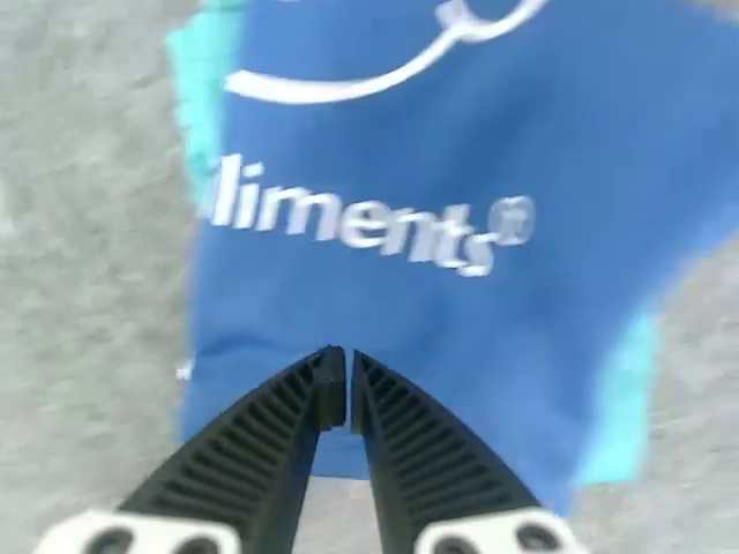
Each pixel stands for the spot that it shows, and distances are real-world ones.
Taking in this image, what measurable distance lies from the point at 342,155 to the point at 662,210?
4.28 inches

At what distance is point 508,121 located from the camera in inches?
6.67

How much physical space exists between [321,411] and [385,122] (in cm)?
9.3

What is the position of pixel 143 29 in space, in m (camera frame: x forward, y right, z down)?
(0.186, -0.085, -0.089)

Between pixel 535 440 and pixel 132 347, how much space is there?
164mm

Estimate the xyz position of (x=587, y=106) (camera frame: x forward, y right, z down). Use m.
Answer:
(0.169, 0.067, -0.055)

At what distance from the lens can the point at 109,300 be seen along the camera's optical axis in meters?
0.211

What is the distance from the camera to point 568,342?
0.183 meters

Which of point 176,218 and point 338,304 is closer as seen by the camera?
point 338,304

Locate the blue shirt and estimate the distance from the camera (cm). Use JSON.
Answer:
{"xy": [427, 231], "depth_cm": 17.4}

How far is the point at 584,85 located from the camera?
0.550ft

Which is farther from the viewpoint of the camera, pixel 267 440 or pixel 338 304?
pixel 338 304

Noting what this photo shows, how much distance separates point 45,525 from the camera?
0.767ft

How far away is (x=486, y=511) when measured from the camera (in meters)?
0.081

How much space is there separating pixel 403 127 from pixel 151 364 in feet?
0.471

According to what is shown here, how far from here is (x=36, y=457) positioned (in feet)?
0.741

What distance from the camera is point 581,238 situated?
17.8cm

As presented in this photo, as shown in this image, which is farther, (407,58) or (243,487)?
(407,58)

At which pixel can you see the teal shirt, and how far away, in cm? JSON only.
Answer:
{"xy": [189, 105], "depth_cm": 15.8}
